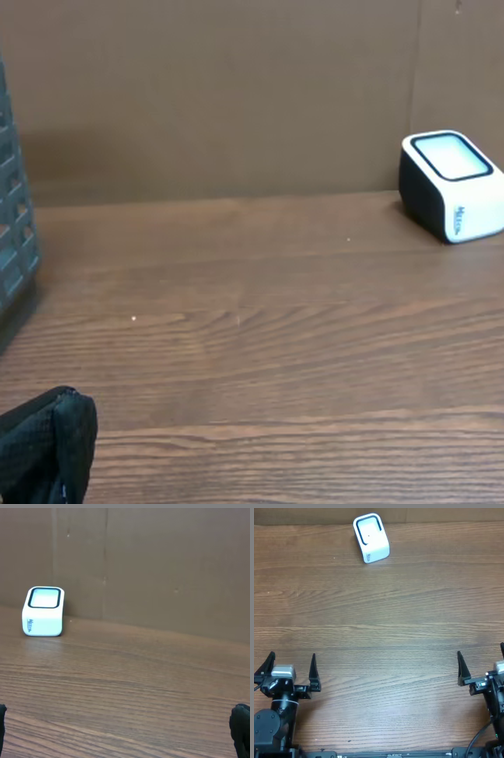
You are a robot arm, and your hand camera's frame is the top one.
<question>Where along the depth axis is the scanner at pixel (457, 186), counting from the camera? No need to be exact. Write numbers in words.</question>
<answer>four hundred fifty-two millimetres</answer>
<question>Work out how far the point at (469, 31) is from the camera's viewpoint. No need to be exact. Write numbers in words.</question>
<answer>five hundred eleven millimetres</answer>
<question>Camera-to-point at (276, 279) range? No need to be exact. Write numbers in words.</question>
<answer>four hundred forty-seven millimetres</answer>
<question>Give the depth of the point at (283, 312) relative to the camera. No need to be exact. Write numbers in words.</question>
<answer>three hundred ninety-nine millimetres</answer>
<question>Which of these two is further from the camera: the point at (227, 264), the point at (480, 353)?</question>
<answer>the point at (227, 264)</answer>
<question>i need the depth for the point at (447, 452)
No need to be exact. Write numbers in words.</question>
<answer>two hundred sixty-two millimetres</answer>
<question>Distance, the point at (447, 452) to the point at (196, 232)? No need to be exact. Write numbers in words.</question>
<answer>three hundred seventy-two millimetres</answer>
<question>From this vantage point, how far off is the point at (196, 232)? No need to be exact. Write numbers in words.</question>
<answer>five hundred fifty-two millimetres</answer>
